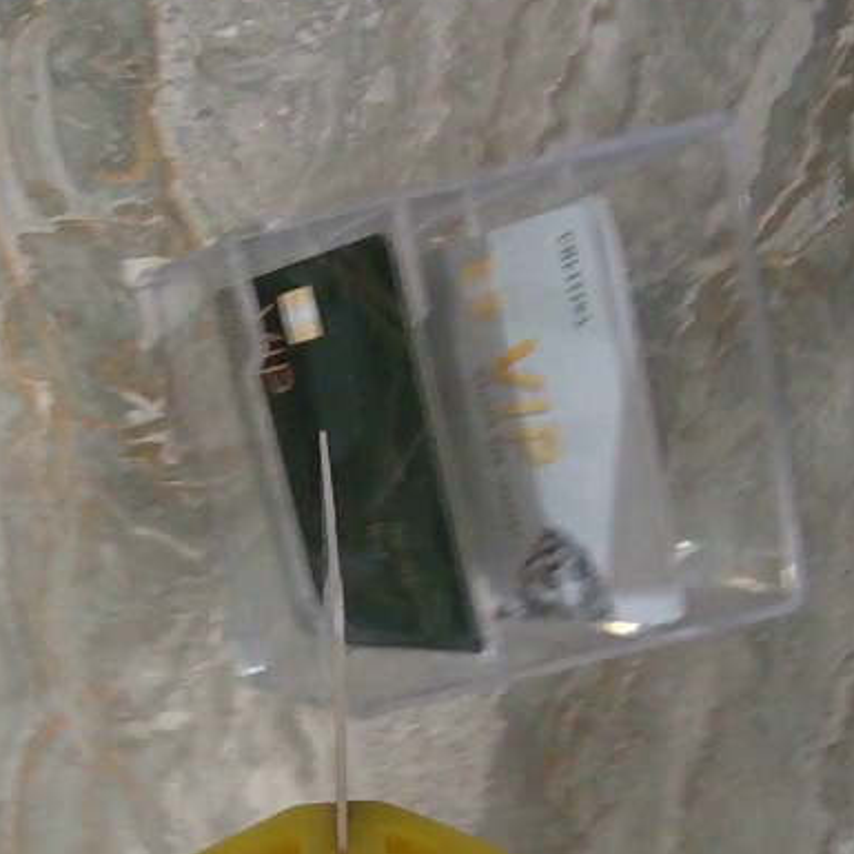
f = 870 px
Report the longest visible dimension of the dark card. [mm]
roughly 86 millimetres

